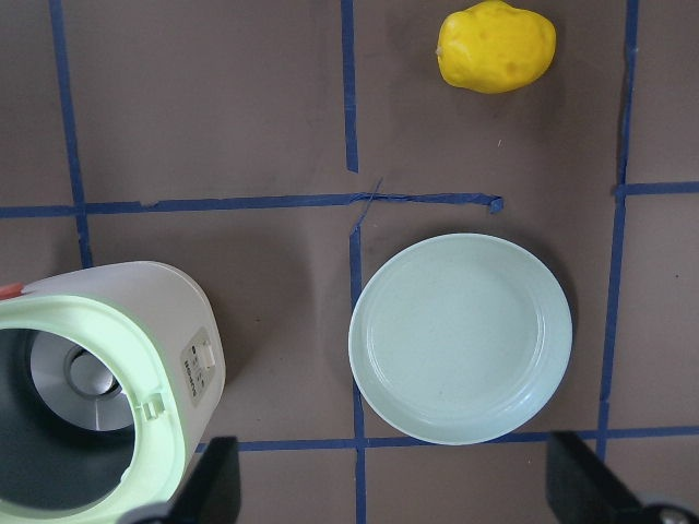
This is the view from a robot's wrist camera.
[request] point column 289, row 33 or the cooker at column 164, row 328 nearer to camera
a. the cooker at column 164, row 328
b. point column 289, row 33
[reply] a
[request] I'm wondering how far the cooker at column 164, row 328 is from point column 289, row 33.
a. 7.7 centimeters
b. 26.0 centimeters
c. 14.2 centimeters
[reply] b
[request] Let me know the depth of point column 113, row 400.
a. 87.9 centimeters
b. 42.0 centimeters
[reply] b
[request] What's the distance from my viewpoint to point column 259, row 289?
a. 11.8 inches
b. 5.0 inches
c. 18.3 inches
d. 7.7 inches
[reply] c
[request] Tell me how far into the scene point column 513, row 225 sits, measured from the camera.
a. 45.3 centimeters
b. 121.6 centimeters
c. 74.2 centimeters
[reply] a
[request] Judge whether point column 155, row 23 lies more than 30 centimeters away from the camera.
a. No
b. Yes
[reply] b
